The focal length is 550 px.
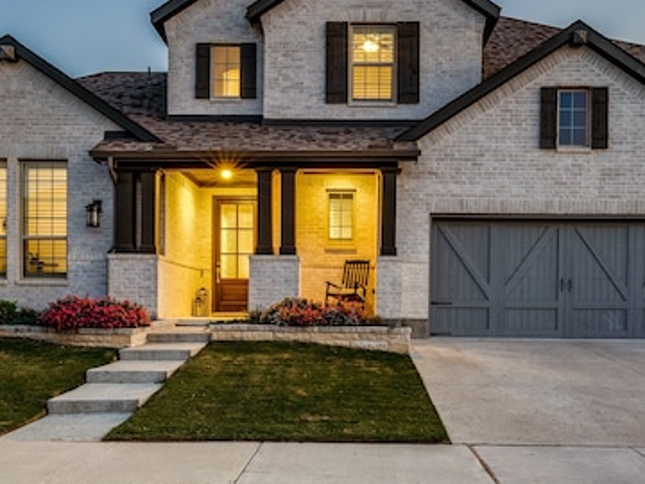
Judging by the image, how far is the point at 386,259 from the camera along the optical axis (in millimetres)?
10477

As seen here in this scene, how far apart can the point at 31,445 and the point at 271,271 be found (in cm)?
543

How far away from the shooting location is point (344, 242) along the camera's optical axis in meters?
12.7

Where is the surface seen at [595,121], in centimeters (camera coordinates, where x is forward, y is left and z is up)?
(1050, -537, 238)

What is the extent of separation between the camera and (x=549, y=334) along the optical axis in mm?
10885

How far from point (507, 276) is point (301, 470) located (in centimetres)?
735

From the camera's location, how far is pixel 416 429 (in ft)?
19.0

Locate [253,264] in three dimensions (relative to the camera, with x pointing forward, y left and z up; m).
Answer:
(10.47, 1.29, -0.40)

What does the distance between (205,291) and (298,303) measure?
4030 millimetres

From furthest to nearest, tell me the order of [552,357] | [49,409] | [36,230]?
[36,230] → [552,357] → [49,409]

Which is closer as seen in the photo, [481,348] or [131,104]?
[481,348]

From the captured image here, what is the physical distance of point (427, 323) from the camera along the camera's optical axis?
10768 millimetres

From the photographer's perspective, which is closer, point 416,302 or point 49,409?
point 49,409

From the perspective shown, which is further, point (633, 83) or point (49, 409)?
point (633, 83)

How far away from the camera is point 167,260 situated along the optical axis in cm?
1100

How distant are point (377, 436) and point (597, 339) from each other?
7.13 m

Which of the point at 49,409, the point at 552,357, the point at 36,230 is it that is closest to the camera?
the point at 49,409

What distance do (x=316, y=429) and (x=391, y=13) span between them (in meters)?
8.97

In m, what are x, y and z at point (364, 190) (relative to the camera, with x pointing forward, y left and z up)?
(12.46, -0.97, 1.18)

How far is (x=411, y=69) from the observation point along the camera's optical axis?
449 inches

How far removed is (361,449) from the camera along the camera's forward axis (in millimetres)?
5327

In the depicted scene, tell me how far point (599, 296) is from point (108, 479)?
9536 millimetres

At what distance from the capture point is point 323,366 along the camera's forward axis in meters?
8.22
